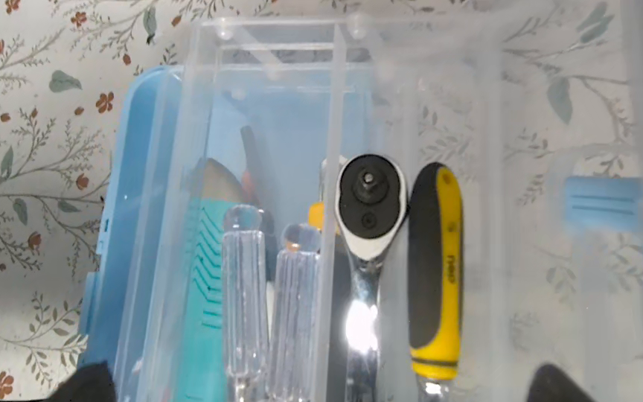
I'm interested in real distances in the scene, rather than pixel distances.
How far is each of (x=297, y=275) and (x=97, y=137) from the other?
0.268 m

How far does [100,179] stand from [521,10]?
1.084 ft

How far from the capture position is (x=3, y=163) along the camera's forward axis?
40.6cm

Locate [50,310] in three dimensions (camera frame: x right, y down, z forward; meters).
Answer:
(-0.197, 0.071, 0.381)

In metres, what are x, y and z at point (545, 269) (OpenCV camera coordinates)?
(0.135, 0.036, 0.314)

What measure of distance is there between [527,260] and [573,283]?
0.091ft

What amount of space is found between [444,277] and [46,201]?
1.107ft

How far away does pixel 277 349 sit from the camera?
0.193 m

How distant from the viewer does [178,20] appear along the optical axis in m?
0.390

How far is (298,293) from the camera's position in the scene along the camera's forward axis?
7.66 inches

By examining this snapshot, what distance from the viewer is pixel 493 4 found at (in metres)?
0.336

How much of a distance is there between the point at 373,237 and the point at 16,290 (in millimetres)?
325

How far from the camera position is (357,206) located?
7.23 inches

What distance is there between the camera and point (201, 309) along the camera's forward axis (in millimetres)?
240

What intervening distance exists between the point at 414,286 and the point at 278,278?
5.2cm

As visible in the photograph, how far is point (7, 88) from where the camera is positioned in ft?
1.366

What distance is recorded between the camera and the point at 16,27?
1.388 ft

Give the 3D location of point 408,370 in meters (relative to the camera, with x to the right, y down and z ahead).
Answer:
(0.030, 0.053, 0.184)
